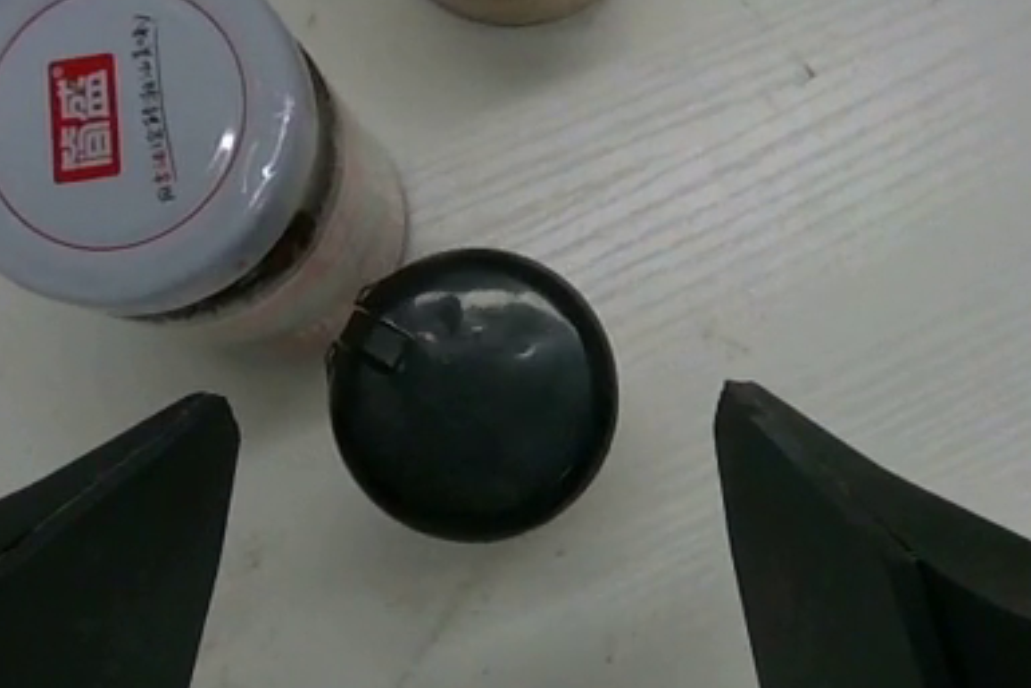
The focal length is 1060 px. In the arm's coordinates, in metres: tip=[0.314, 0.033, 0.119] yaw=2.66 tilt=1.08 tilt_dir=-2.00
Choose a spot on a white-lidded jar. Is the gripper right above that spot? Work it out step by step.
White-lidded jar: at (156, 161)
Going straight down, the gripper lands at: (499, 426)
Error right in the image: about -0.050 m
Error up in the image: about 0.040 m
Image right, in the arm's axes = (cos(yaw), sin(yaw)) = (cos(2.66), sin(2.66)) = (-0.886, 0.463)
Image up, in the arm's axes = (-sin(yaw), cos(yaw)) = (-0.463, -0.886)
Move = error right * image right + error up * image up = -0.050 * (-0.886, 0.463) + 0.040 * (-0.463, -0.886) = (0.026, -0.059) m
New position = tip + move = (0.314, 0.033) + (0.026, -0.059) = (0.340, -0.026) m
Length of the move = sqrt(0.026^2 + (-0.059)^2) = 0.064 m
Lined up (within 0.02 m)? 0.064 >= 0.02, so no
